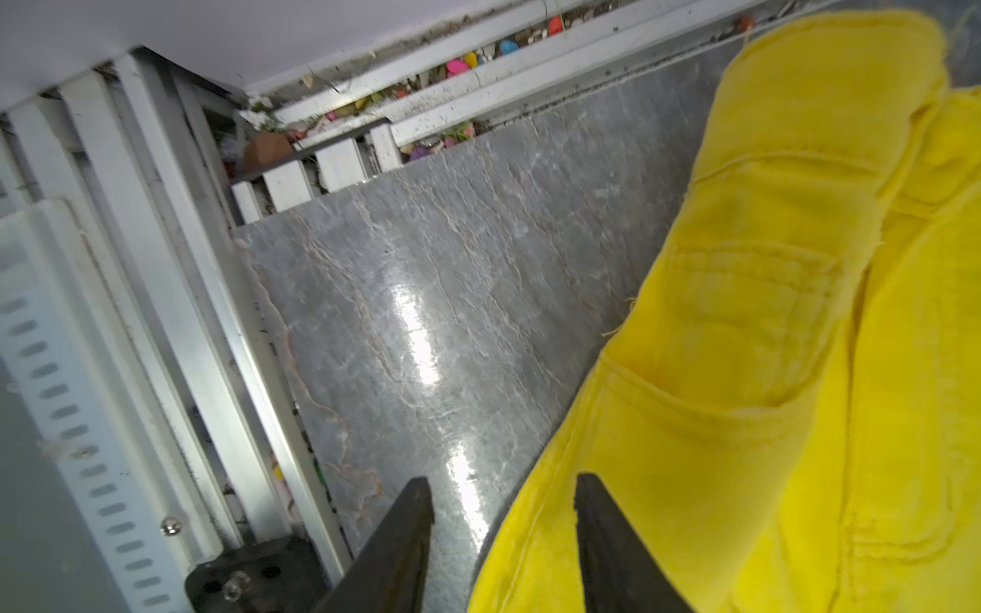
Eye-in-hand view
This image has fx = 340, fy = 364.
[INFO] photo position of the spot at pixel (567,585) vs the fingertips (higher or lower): lower
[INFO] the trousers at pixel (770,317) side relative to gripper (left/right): right
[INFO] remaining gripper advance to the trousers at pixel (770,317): 20 millimeters
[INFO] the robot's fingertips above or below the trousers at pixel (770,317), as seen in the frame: below
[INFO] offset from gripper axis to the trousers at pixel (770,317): right by 76 millimeters and up by 42 millimeters
